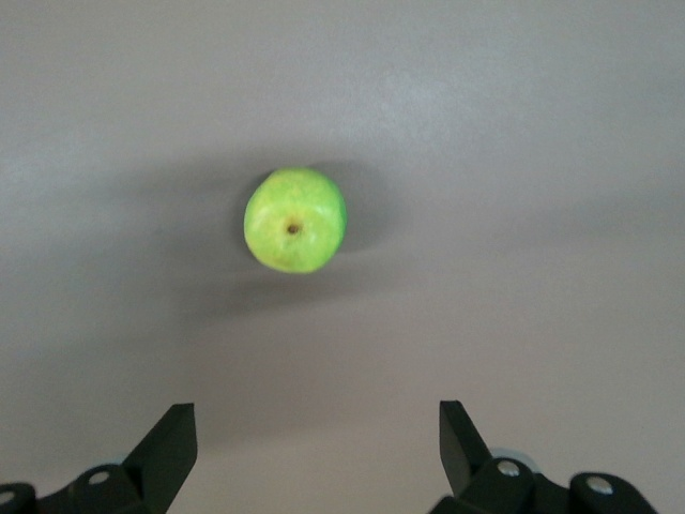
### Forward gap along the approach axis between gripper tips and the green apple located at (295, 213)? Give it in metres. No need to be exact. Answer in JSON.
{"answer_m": 0.14}

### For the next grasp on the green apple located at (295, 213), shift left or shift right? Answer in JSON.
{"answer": "left"}

